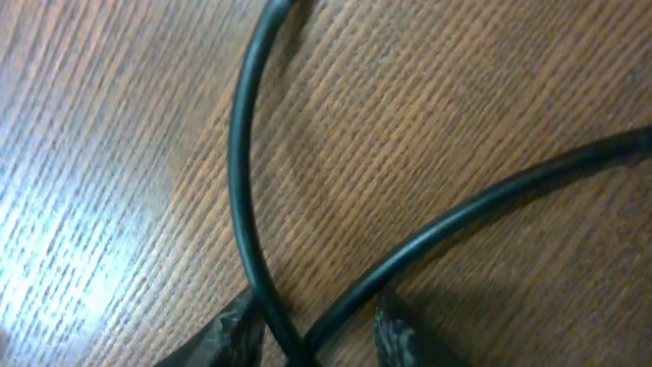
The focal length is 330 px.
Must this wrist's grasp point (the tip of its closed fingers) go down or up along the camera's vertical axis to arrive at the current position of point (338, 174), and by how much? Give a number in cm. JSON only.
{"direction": "up", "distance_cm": 3.6}

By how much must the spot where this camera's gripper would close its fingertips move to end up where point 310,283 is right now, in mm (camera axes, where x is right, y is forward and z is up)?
(-4, 4, 4)

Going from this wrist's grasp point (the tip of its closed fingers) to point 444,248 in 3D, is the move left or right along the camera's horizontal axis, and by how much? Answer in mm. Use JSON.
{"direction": "right", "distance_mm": 35}

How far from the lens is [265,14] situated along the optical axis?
0.08 m

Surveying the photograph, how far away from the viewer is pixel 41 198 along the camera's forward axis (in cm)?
9.9

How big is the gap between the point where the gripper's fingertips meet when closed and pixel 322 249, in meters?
0.01

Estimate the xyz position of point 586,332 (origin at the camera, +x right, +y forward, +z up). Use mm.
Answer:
(78, 99, -45)

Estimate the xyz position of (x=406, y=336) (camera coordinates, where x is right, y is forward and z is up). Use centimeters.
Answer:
(1.6, 6.7, -3.1)

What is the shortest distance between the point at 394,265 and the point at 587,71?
0.237 feet

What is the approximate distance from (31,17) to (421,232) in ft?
0.40

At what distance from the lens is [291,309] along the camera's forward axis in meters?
0.10

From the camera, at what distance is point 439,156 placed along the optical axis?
91 mm

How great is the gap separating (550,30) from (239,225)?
0.10 m

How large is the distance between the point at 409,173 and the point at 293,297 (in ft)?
0.17

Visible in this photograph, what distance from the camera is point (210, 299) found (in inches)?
4.01

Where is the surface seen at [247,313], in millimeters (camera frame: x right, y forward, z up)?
(-18, 76, -30)

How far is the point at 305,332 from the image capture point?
102 millimetres

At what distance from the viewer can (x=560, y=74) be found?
8.6cm

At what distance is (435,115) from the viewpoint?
0.09m

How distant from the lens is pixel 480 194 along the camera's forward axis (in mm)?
91

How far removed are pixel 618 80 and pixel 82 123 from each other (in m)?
0.15

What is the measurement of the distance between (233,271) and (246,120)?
0.04 m
